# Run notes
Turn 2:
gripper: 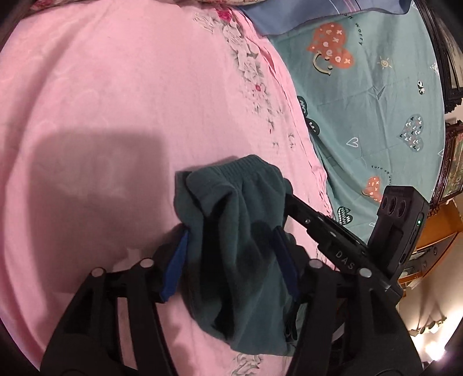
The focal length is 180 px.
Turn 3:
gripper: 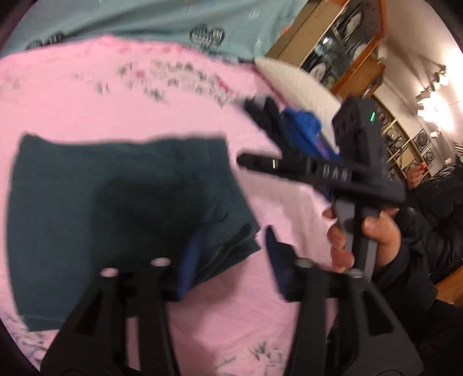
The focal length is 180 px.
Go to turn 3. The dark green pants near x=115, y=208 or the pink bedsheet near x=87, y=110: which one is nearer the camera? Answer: dark green pants
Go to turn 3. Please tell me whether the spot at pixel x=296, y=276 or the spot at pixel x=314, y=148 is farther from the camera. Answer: spot at pixel x=314, y=148
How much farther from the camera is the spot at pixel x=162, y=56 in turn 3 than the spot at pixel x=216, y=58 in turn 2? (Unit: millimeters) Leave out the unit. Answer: 156
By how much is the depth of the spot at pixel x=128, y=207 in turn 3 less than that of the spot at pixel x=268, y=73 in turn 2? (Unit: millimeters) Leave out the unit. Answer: 246
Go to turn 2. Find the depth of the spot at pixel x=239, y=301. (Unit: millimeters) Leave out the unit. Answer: 109
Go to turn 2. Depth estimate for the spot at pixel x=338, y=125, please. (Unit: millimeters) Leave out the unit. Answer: 499
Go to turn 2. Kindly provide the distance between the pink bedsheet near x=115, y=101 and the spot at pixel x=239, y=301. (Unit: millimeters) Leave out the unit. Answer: 164
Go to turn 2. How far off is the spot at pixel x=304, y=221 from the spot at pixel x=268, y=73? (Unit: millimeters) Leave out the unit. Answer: 378
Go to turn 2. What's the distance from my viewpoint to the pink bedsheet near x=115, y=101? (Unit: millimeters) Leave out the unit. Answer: 91
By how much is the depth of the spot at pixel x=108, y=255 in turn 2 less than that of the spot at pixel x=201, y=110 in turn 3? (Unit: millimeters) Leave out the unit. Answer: 241
